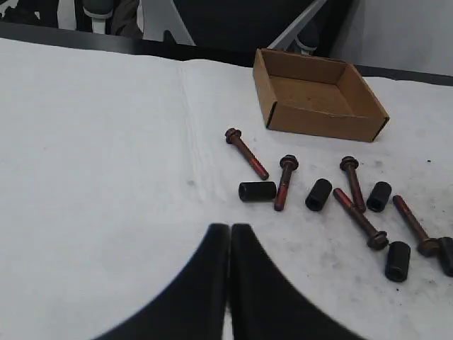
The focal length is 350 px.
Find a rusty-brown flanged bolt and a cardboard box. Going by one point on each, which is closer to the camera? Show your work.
Rusty-brown flanged bolt: at (378, 241), depth: about 29.7 cm
Cardboard box: at (315, 95), depth: about 48.7 cm
Compare the depths: 29.7 < 48.7
Answer: rusty-brown flanged bolt
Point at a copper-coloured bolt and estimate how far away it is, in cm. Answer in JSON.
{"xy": [288, 163], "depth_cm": 35.7}
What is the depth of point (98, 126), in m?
0.37
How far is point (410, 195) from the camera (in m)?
0.36
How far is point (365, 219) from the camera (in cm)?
31.6
